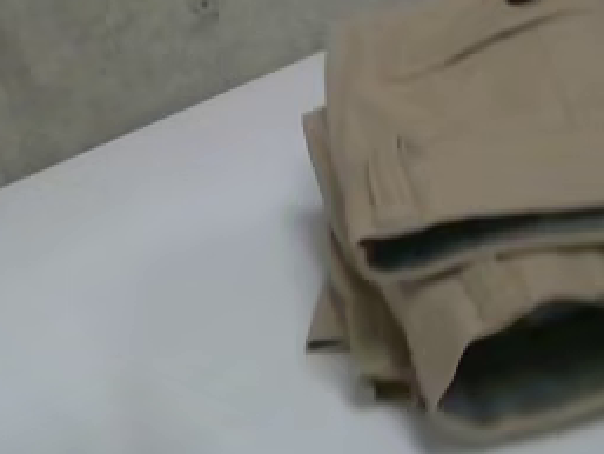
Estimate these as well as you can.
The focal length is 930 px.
**Question:** Give the 3D distance separating the point at (83, 452) and the point at (299, 245).
1: 29.1 centimeters
2: 16.4 centimeters
**Answer:** 2

**Question:** Judging by depth only, is the point at (287, 177) nearer to the viewer than the point at (280, 114)?
1: Yes
2: No
**Answer:** 1

**Question:** What's the camera's distance to the point at (299, 245)?
1: 81.2 centimeters
2: 48.6 centimeters
**Answer:** 2

**Question:** in the picture how much farther away the point at (224, 274) is than the point at (83, 452)
1: 16.1 centimeters
2: 35.5 centimeters
3: 10.8 centimeters
4: 23.9 centimeters
**Answer:** 3

**Question:** Give me the range from the camera to the point at (64, 285).
1: 51.7 centimeters
2: 102.8 centimeters
**Answer:** 1

**Question:** Estimate the distance from the camera to the point at (447, 443).
1: 105.4 centimeters
2: 18.3 centimeters
3: 32.9 centimeters
4: 58.8 centimeters
**Answer:** 3

